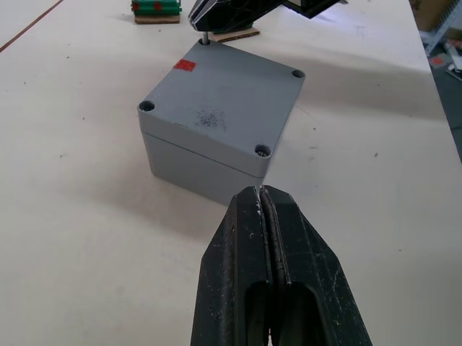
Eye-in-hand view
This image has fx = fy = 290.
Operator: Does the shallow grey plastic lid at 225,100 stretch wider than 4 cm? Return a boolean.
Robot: True
